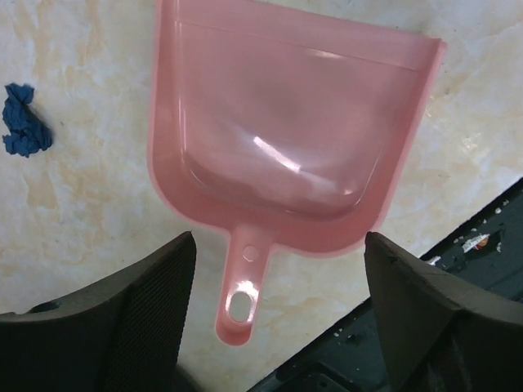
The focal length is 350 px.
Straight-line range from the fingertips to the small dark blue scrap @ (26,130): 19.6 cm.
